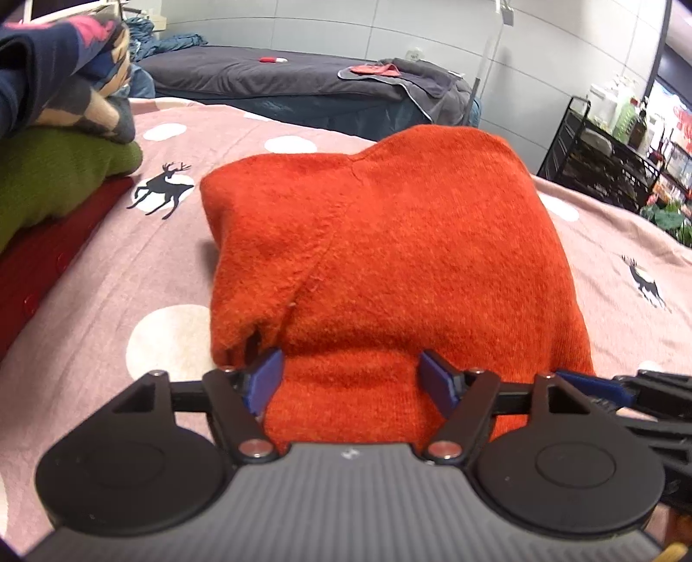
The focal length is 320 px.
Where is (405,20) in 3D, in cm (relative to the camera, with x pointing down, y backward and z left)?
(-113.0, -106.3, -25.7)

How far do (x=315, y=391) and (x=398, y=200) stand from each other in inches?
4.57

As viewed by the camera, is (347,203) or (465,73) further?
(465,73)

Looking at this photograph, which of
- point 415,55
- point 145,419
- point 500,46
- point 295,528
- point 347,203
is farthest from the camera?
point 415,55

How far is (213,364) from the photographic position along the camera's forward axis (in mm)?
157

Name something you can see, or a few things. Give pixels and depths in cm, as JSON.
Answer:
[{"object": "black rack", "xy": [606, 143], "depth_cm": 67.2}, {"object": "pink dotted bedspread", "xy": [130, 268], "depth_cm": 19.0}, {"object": "folded orange fleece garment", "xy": [389, 242], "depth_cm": 15.9}]

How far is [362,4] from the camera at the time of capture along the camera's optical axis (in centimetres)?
107.6

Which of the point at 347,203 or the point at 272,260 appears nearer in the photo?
the point at 272,260

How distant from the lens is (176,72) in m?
0.886

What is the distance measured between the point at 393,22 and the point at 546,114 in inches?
30.88

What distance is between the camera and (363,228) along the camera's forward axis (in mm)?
162

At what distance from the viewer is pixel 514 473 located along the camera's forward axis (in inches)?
1.85

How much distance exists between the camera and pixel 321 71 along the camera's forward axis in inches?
29.71

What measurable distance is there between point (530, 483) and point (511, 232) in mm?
151

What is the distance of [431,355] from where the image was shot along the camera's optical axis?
0.134 metres

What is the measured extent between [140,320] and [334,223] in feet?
0.427

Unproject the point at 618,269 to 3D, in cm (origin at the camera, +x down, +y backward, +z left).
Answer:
(-0.8, -28.7, -32.9)

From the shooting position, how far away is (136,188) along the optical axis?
0.257 metres
